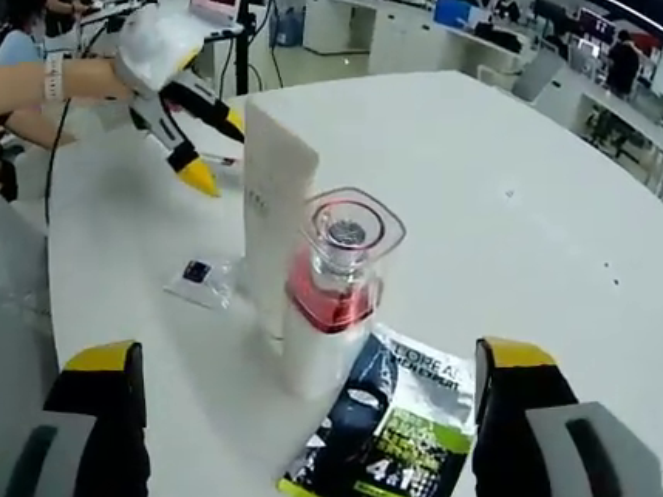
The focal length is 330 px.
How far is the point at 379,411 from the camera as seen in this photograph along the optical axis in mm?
224

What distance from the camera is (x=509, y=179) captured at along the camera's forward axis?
1.572 ft

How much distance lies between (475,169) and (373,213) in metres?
0.43

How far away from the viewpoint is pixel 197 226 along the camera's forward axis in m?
0.33

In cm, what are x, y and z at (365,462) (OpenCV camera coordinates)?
(2.6, 15.4, 19.6)

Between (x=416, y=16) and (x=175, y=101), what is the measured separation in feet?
8.72

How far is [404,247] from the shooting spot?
349 mm

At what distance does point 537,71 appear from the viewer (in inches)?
58.01

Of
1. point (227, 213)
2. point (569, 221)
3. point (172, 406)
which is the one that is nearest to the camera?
point (172, 406)

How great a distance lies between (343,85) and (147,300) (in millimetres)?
618

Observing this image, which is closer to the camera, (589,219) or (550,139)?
(589,219)

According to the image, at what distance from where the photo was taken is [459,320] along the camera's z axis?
0.951 ft

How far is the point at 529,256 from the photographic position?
0.36 metres

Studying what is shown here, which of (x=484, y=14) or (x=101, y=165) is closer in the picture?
(x=101, y=165)

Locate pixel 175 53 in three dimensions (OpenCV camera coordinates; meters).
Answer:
(-0.137, -0.168, 0.225)

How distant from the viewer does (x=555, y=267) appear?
349 millimetres

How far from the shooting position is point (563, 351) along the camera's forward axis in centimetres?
26.7

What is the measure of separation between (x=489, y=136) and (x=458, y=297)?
438 mm

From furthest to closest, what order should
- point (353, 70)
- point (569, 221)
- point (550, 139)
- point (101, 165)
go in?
point (353, 70), point (550, 139), point (569, 221), point (101, 165)

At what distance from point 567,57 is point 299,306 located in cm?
370.5

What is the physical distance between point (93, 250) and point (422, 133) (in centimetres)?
54.0

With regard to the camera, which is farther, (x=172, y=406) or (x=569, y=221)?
(x=569, y=221)

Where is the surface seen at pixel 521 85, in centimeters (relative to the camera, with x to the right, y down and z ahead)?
(118.7, -93.7, 156.4)
